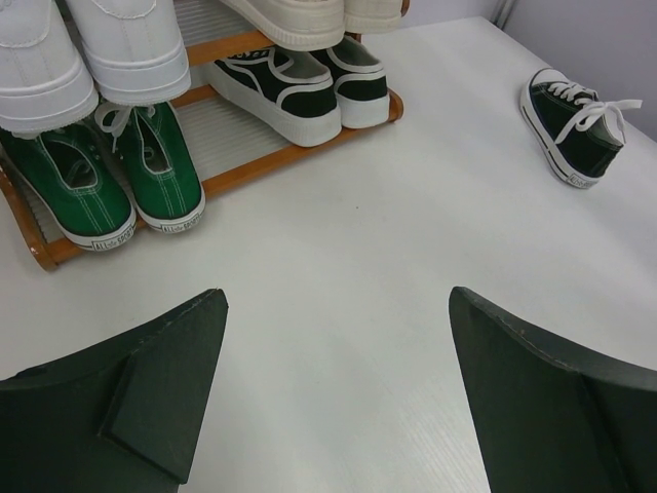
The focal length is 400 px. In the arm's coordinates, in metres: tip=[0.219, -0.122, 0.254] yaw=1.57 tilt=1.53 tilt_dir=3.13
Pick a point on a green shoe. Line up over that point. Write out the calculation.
Green shoe: at (60, 164)
Going straight down, the gripper lands at: (306, 443)
Error right in the image ≈ -0.246 m
Error up in the image ≈ 0.211 m
Image right, in the arm's axes = (cos(yaw), sin(yaw)) = (cos(1.57), sin(1.57)) = (0.001, 1.000)
Image up, in the arm's axes = (-sin(yaw), cos(yaw)) = (-1.000, 0.001)
Move = error right · image right + error up · image up = -0.246 · (0.001, 1.000) + 0.211 · (-1.000, 0.001) = (-0.211, -0.246) m
New position = tip + move = (0.219, -0.122) + (-0.211, -0.246) = (0.008, -0.368) m
Distance to move = √((-0.211)² + (-0.246)²) = 0.324 m
Lined up to begin with (within 0.02 m)? 0.324 ≥ 0.02, so no
